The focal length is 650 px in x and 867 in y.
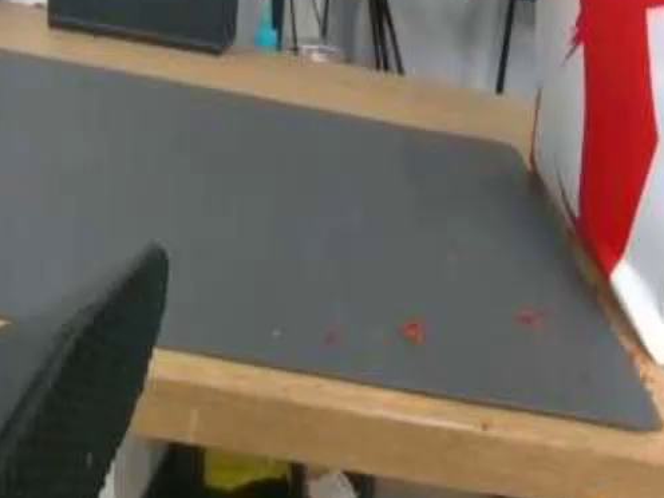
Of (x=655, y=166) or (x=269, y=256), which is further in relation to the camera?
(x=269, y=256)

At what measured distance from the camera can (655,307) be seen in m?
0.31

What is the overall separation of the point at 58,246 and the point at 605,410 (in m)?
0.26

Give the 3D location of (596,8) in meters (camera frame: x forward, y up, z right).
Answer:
(0.338, 0.096, 0.140)

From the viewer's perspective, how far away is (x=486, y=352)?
0.29 m

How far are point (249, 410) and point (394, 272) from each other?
126 millimetres

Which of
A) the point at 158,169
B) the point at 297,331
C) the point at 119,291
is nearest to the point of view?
the point at 119,291

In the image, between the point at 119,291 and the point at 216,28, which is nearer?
the point at 119,291

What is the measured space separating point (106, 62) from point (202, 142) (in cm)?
23.6

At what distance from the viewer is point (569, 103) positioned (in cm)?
37.3

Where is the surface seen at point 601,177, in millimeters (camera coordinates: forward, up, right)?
(342, 29, 145)

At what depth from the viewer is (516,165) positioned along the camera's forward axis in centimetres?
57.6

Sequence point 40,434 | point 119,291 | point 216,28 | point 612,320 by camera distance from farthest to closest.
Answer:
1. point 216,28
2. point 612,320
3. point 119,291
4. point 40,434

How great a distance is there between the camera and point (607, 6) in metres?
0.33

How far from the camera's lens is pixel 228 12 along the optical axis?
82.3 cm

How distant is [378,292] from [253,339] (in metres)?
0.08

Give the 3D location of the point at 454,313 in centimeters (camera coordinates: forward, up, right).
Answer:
(32.0, -2.4, 6.0)

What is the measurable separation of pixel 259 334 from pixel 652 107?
0.20 m

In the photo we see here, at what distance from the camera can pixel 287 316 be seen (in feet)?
0.98

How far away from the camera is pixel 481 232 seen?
0.42 metres

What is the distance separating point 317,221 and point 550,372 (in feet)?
0.55

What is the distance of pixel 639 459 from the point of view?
243mm

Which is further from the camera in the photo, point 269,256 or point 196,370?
point 269,256
